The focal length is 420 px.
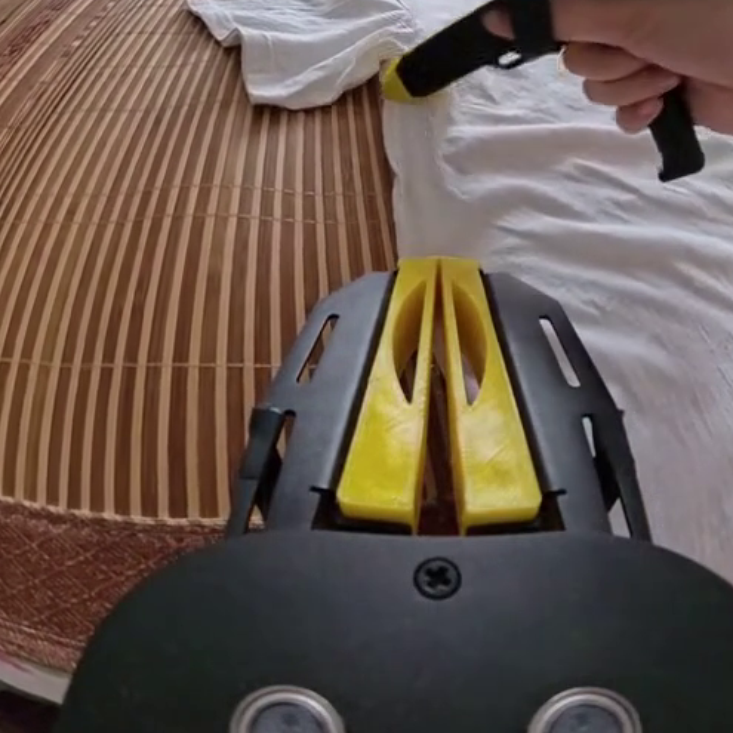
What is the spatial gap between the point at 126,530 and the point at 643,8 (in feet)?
0.85

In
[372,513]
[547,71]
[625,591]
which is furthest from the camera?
[547,71]

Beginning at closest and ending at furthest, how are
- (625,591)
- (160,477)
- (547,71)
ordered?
1. (625,591)
2. (160,477)
3. (547,71)

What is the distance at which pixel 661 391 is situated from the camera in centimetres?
16.5

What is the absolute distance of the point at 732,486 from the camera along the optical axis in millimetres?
146

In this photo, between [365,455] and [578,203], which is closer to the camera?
[365,455]

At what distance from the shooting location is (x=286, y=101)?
221mm

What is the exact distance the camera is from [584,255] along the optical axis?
0.629 feet

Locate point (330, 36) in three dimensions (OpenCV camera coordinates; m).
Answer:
(-0.036, -0.240, 0.245)

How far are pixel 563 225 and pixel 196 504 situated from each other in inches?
8.48

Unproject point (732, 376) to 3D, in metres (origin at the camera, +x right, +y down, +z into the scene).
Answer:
(0.187, 0.018, 0.165)

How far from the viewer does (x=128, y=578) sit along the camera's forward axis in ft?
0.43

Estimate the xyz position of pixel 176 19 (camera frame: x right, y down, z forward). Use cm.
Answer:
(-18.4, -28.4, 26.3)

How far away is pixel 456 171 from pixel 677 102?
0.12m

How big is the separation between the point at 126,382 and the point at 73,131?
185mm

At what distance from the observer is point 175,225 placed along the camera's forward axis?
7.34 inches

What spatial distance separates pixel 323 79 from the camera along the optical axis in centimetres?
22.8

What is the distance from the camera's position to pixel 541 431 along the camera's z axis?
7.4cm

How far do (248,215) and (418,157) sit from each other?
101 mm

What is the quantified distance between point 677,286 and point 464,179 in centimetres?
13.7

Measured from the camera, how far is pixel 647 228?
0.20m

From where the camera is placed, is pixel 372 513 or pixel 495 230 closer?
pixel 372 513

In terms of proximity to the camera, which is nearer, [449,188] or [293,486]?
[293,486]
